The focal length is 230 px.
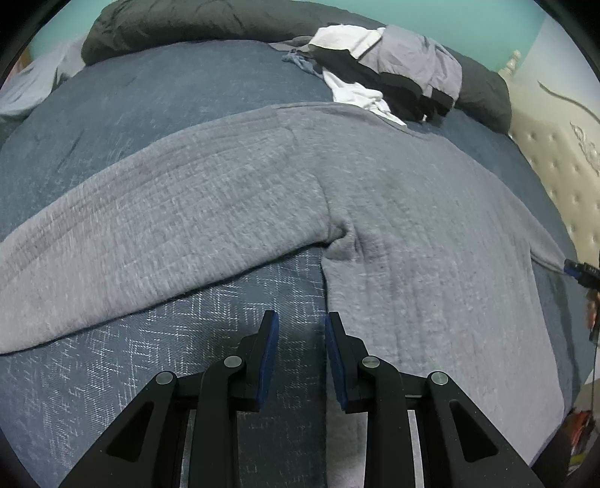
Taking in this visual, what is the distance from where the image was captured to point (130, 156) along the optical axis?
159mm

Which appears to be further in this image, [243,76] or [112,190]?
[243,76]

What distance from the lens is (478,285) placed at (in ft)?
0.696

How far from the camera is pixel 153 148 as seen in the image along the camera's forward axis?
167mm

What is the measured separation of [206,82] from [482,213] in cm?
51.9

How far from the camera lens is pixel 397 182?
0.245 meters

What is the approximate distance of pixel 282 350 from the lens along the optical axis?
0.478 ft

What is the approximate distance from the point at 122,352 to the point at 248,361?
0.359 feet

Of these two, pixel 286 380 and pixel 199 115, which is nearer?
pixel 286 380

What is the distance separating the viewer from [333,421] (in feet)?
0.401

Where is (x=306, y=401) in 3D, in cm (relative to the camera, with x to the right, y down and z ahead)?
(0.4, 9.7, 13.3)

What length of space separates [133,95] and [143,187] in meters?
0.287

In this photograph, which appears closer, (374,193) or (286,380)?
(286,380)

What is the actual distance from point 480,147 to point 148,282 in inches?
33.78

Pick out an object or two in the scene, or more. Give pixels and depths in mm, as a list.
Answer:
- bedspread (149, 109): 234 mm

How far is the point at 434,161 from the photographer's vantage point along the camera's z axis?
308 mm

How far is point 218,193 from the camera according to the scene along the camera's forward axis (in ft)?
0.549

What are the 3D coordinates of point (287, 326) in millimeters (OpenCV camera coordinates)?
(-9, 48, 153)
